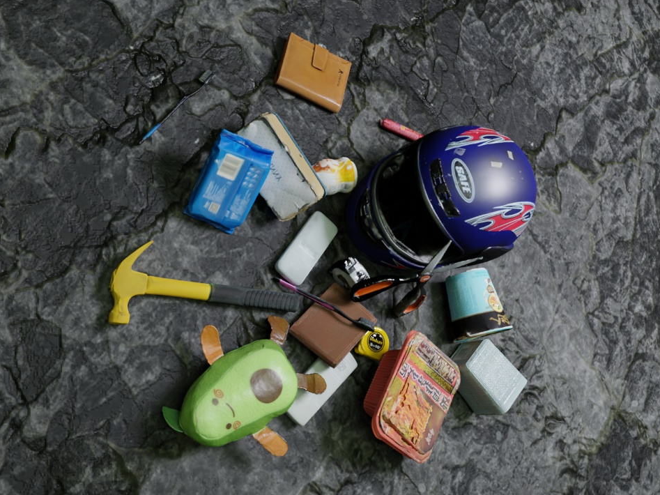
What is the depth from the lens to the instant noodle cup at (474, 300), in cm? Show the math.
Edges: (467, 270), (484, 336)
Physical size across the view ≈ 12.6 cm
Size in the image = sqrt((484 - 467)^2 + (336 - 270)^2) = 68 px
Focal length ≈ 640 px
Distance = focal length * physical size / size in the image = 640 * 12.6 / 68 = 118.6 cm
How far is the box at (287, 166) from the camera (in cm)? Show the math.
Edges: (248, 123), (305, 210)
Physical size across the view ≈ 17.1 cm
Size in the image = sqrt((305 - 248)^2 + (210 - 123)^2) = 104 px
Distance = focal length * physical size / size in the image = 640 * 17.1 / 104 = 105.2 cm
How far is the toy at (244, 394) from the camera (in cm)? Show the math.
Edges: (276, 316), (210, 446)
Physical size across the view ≈ 22.1 cm
Size in the image = sqrt((276 - 210)^2 + (446 - 316)^2) = 146 px
Distance = focal length * physical size / size in the image = 640 * 22.1 / 146 = 96.9 cm
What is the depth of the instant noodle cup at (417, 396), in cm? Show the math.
Edges: (432, 342), (389, 446)
Physical size across the view ≈ 18.9 cm
Size in the image = sqrt((432 - 389)^2 + (446 - 342)^2) = 113 px
Distance = focal length * physical size / size in the image = 640 * 18.9 / 113 = 107.0 cm
